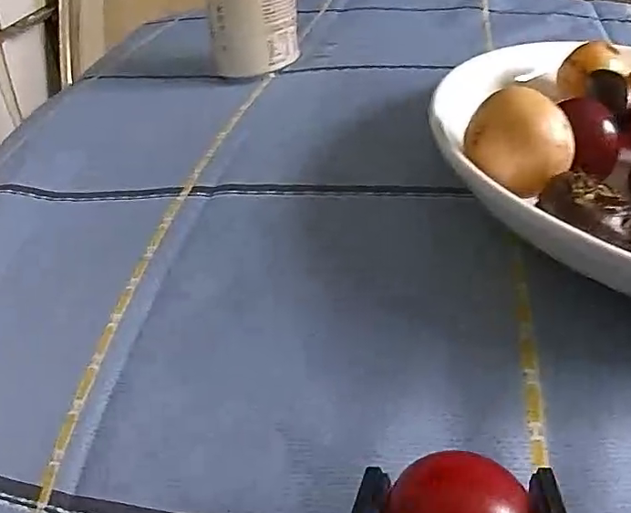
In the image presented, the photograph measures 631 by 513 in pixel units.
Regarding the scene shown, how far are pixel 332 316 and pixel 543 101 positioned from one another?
0.12 meters

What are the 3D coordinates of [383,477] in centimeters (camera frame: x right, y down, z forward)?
(1.3, 4.6, 11.0)

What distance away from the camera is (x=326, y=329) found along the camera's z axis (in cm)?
19.5

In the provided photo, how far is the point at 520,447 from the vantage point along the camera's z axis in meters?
0.15

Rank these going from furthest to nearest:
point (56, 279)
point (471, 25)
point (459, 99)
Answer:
point (471, 25) > point (459, 99) > point (56, 279)

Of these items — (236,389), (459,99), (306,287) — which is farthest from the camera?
(459,99)

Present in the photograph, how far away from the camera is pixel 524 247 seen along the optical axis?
21.5cm

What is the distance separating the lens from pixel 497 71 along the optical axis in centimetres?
29.3

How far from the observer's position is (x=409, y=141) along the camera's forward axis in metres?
0.29

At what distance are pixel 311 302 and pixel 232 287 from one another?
0.112 ft

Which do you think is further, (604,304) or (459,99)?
(459,99)

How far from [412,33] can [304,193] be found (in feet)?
0.83

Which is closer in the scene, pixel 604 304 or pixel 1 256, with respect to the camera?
pixel 604 304

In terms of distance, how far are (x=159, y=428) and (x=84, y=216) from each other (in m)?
0.14

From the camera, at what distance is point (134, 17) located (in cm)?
125.4

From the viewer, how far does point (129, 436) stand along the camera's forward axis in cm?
17.2

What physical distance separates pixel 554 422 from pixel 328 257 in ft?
0.36

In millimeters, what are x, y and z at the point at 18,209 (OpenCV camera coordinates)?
(-171, -32, 289)

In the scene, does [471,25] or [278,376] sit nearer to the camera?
[278,376]

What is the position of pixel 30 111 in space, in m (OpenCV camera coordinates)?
(-0.780, -0.401, 1.337)

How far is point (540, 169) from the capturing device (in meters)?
0.20

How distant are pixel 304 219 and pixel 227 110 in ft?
0.46

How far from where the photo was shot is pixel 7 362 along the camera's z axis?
20.4 cm
